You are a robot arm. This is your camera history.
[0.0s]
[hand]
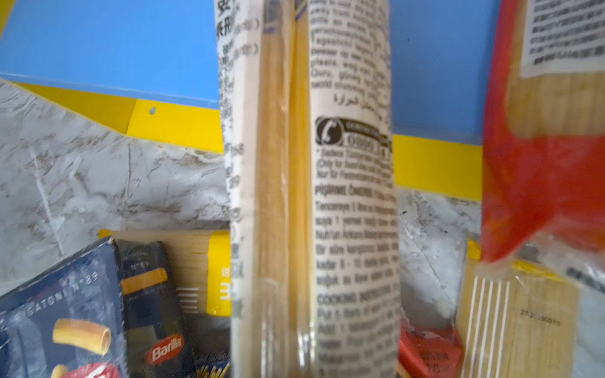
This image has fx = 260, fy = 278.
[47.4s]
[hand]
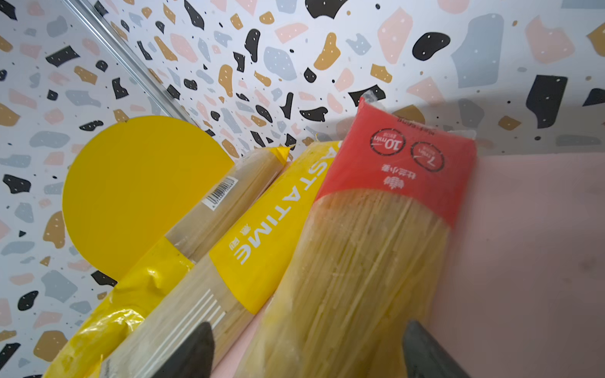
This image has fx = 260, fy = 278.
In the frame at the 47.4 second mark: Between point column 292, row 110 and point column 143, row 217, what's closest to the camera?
point column 143, row 217
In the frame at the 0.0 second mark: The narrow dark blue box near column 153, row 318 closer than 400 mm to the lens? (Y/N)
Y
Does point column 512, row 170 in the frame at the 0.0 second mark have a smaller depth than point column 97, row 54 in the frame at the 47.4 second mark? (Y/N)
Y
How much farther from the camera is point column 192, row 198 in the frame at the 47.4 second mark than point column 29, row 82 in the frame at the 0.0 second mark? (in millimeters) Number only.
135
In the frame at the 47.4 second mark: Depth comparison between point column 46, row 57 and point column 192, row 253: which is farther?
point column 46, row 57
